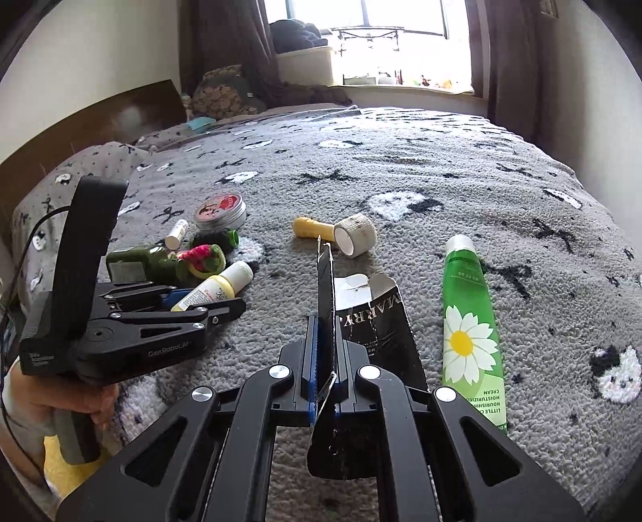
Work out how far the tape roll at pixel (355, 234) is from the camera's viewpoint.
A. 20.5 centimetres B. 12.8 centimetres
A.
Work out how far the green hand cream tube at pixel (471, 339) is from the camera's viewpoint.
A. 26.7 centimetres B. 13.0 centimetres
B.
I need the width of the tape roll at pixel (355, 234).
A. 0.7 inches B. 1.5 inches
B.
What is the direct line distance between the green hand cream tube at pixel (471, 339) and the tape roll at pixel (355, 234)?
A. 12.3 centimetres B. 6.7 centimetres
A.
